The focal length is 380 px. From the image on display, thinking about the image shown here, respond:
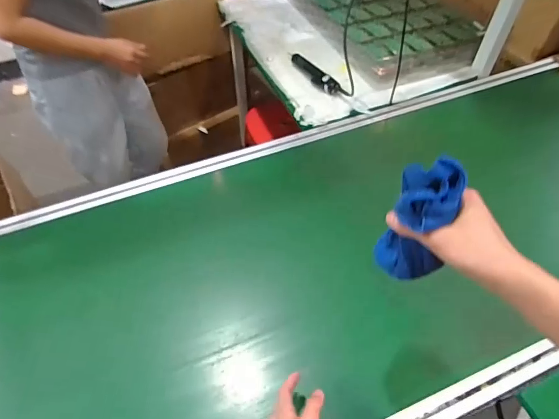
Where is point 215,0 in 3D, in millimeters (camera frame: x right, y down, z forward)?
(-236, -773, 1409)

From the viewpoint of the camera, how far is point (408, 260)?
406 millimetres

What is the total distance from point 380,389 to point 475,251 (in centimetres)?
37.9

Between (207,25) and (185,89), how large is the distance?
0.910 ft

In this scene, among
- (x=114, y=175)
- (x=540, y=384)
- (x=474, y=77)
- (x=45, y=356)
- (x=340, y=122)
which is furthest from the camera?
(x=114, y=175)

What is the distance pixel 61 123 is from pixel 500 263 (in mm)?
1145

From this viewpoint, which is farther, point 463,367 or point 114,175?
point 114,175

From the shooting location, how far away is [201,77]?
1.617 m

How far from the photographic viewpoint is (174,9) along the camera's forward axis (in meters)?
1.350

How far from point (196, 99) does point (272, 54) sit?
595 millimetres

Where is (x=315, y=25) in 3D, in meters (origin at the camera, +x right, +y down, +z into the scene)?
(0.118, -0.601, 1.247)

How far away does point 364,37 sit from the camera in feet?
3.735

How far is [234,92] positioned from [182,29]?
382 millimetres

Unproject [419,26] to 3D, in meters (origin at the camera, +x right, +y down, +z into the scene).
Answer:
(0.429, -0.558, 1.174)

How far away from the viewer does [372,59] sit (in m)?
1.106

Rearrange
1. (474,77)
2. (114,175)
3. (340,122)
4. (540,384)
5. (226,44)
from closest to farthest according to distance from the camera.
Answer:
(540,384)
(340,122)
(474,77)
(114,175)
(226,44)

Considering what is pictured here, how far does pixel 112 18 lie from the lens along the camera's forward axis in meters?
1.236

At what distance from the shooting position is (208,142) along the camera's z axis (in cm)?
183.0

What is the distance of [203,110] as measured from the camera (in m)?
1.732

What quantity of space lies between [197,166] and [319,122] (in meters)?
0.335

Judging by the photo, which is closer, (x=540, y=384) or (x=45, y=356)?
(x=540, y=384)

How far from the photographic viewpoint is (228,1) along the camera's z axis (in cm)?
139.0

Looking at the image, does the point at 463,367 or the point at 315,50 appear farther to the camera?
the point at 315,50
